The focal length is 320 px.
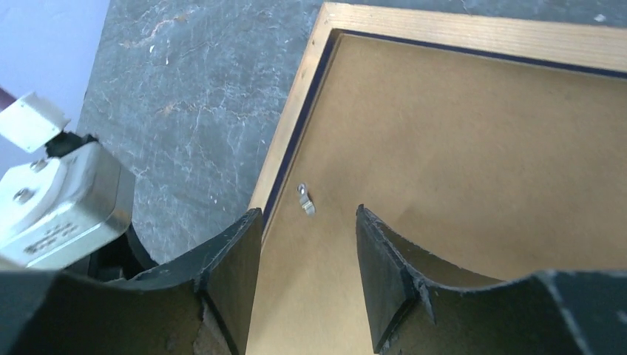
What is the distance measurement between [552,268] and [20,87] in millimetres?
704

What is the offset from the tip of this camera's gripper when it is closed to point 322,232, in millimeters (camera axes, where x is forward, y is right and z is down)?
(51, 8, 17)

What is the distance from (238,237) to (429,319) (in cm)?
6.5

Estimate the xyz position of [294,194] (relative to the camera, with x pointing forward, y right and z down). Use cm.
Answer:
(21.6, -1.2, 1.0)

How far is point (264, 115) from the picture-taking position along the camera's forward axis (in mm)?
247

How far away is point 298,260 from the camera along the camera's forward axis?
0.210m

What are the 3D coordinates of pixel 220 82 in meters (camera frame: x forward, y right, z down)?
(0.286, -0.082, -0.086)

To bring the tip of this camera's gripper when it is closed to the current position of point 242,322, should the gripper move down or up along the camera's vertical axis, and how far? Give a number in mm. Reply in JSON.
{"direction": "down", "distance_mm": 30}

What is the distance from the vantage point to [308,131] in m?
0.212

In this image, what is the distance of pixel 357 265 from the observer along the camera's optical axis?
0.184m

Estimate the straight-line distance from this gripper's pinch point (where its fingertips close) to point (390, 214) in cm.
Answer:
5.1

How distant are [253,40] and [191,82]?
3.63 inches

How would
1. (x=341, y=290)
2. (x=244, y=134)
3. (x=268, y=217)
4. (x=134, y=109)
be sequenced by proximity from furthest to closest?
(x=134, y=109), (x=244, y=134), (x=268, y=217), (x=341, y=290)

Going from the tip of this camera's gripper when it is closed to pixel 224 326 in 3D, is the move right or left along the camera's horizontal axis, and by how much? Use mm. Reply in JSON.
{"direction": "left", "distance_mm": 21}

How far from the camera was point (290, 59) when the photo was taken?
237 millimetres

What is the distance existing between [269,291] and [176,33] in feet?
0.947

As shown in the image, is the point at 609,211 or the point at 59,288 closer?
the point at 59,288

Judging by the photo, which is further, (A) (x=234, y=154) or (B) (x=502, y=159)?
(A) (x=234, y=154)

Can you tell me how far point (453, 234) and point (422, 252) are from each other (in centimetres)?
7.2

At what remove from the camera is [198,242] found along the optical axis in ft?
0.945

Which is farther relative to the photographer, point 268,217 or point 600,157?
point 268,217

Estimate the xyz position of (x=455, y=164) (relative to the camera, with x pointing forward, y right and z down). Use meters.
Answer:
(0.156, 0.070, -0.007)

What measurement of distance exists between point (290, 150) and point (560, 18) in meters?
0.152

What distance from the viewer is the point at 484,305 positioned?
0.145 ft

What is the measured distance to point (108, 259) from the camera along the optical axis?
17.0 centimetres

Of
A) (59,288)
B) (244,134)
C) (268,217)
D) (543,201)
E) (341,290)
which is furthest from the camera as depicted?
(244,134)

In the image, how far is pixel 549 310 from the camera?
3.3 cm
